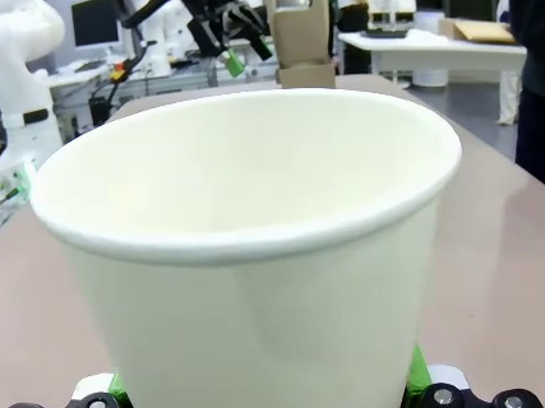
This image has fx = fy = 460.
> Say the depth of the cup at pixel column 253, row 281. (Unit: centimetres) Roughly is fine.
6 centimetres
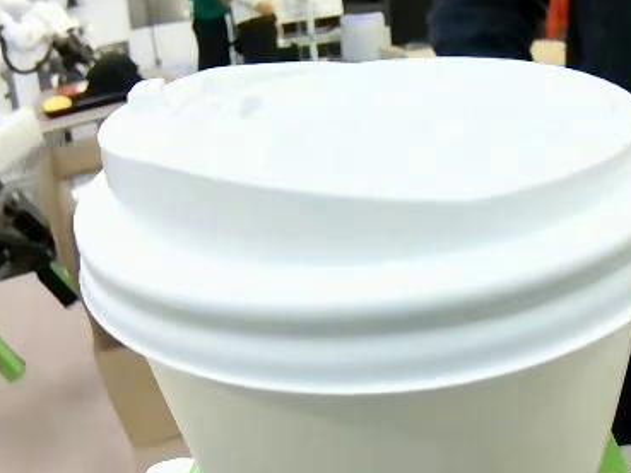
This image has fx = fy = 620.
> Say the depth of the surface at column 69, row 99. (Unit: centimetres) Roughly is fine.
196 centimetres
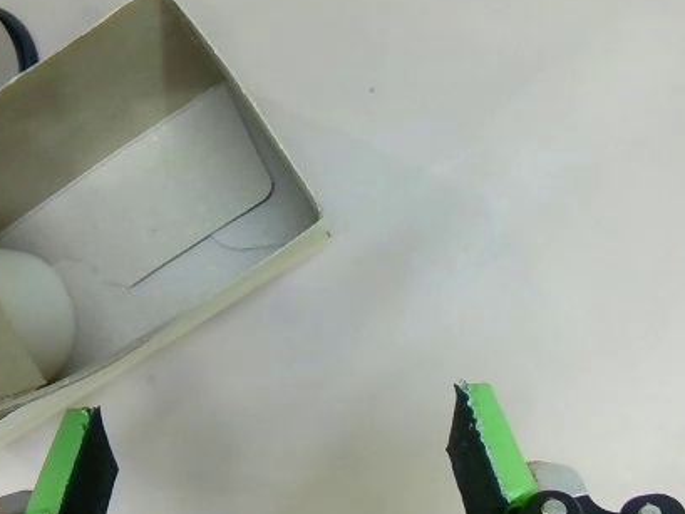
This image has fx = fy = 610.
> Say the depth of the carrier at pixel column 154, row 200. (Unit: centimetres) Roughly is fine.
25 centimetres
